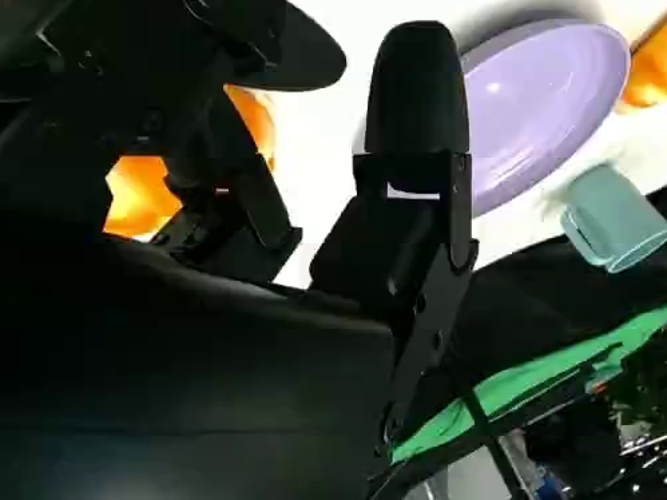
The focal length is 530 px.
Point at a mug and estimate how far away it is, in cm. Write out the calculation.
Location: (611, 223)
Edge pixels: (573, 181), (643, 259)
Span in pixels = √((643 - 573)² + (259 - 181)²) = 105 px
True span ≈ 11.0 cm
Depth = focal length · true span / span in pixels = 530 · 11.0 / 105 = 55.5 cm
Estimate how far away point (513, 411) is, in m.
1.293
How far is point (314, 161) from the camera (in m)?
0.317
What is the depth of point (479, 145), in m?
0.390
